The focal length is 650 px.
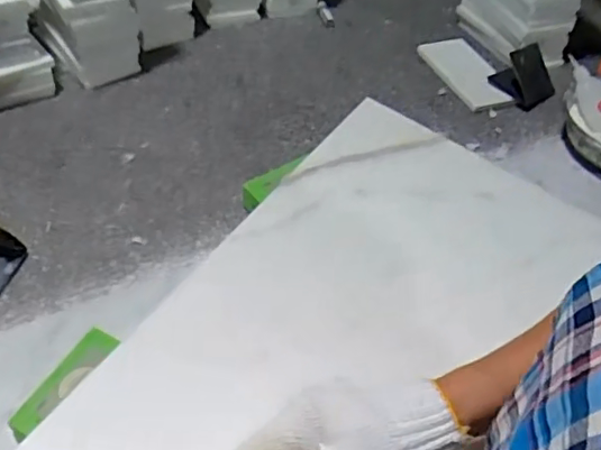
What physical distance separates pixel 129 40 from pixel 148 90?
2.58 inches

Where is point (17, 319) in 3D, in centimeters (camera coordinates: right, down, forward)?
(-24.2, 8.0, 55.4)

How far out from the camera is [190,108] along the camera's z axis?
78.4 centimetres

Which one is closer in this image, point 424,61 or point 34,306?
point 34,306

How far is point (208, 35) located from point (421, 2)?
1.241 ft

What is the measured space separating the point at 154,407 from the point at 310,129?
0.407m

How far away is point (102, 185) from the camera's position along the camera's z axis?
0.677 metres

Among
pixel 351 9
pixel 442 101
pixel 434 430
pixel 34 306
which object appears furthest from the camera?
pixel 351 9

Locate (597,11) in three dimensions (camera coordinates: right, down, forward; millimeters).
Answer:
(513, -369, 1104)

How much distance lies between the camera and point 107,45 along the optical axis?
781 millimetres

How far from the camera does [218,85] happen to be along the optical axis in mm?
819

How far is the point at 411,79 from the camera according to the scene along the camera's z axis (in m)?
0.883

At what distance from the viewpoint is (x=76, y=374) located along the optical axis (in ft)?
1.596

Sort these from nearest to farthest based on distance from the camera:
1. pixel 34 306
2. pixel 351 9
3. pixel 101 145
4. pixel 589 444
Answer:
pixel 589 444 → pixel 34 306 → pixel 101 145 → pixel 351 9

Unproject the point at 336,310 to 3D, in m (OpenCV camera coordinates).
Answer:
(0.031, 0.073, 0.555)

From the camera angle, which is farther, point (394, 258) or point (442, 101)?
point (442, 101)

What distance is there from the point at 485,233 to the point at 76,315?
0.390m

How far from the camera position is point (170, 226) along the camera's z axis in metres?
0.650

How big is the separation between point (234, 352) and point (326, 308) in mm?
91

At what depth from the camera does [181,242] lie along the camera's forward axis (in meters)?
0.634

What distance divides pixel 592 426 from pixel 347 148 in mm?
464

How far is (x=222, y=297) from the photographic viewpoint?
1.789 feet

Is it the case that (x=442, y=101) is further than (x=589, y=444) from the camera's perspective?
Yes
